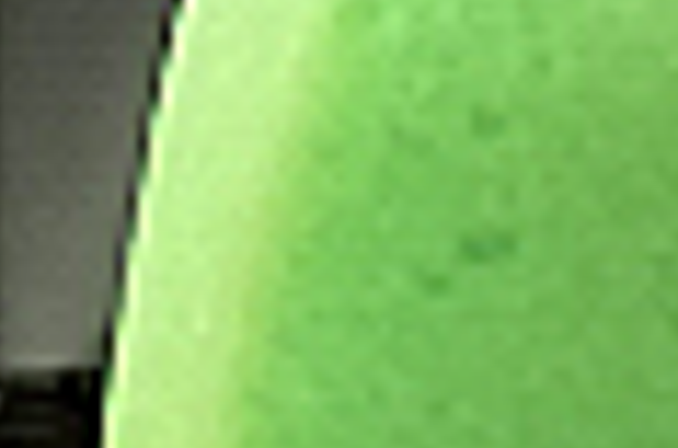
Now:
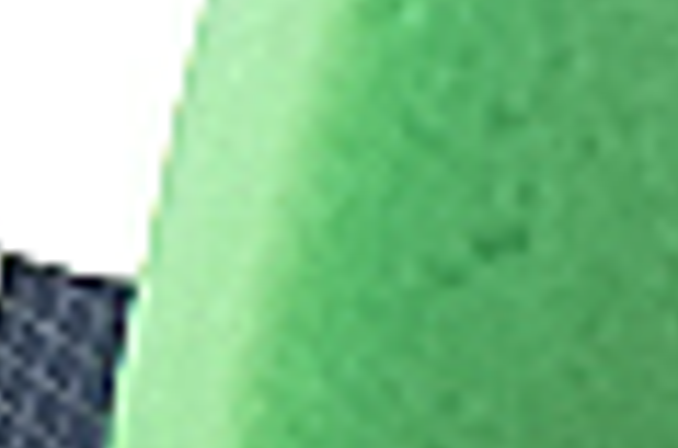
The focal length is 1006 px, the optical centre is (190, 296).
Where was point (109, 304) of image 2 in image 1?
out of view
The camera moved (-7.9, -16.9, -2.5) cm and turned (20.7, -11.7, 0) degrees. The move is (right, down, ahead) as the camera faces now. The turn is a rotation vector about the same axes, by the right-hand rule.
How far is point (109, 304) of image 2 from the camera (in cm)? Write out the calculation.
Match in image 1: out of view, so can't triangulate
Depth by eye ≈ 101.7 cm
